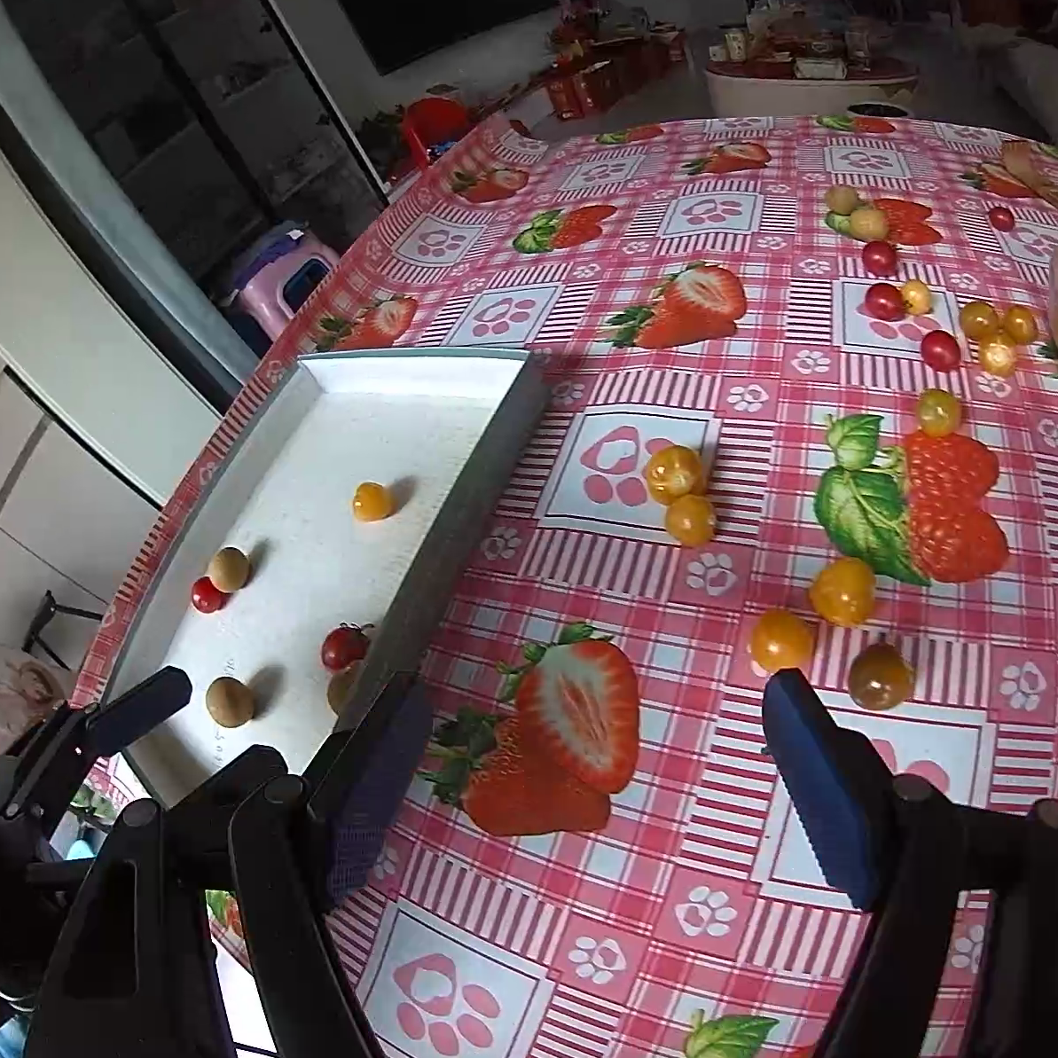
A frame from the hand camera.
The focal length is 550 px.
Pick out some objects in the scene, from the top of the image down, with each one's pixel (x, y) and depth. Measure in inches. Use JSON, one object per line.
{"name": "brown round fruit", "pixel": [978, 319], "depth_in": 8.3}
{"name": "red cherry tomato", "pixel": [940, 350], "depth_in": 8.3}
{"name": "yellow cherry tomato", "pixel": [938, 411], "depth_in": 7.6}
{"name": "yellow cherry tomato", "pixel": [672, 473], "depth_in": 8.4}
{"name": "white tray", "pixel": [362, 489], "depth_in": 10.2}
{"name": "yellow cherry tomato", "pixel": [372, 501], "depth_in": 10.2}
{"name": "yellow cherry tomato", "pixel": [690, 520], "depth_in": 8.1}
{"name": "yellow cherry tomato", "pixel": [842, 593], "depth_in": 6.6}
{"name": "red cherry tomato", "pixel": [206, 598], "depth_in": 10.3}
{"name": "yellow cherry tomato", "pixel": [779, 639], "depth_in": 6.7}
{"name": "red cherry tomato", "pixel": [346, 645], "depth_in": 8.5}
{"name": "brown round fruit", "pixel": [230, 701], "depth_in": 8.4}

